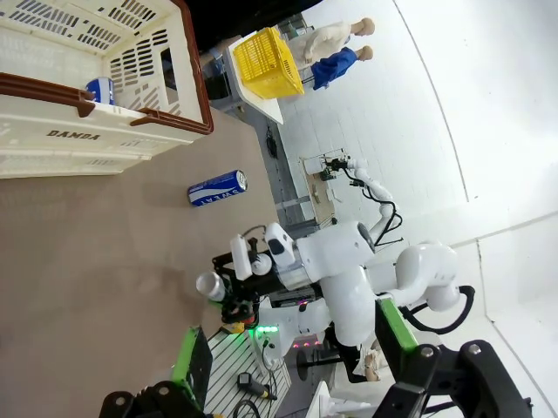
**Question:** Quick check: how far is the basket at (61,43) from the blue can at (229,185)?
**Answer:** 45.8 centimetres

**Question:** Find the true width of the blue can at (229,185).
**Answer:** I'd estimate 5.1 centimetres.

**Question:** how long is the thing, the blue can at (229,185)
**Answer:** Looks like 13.8 centimetres.

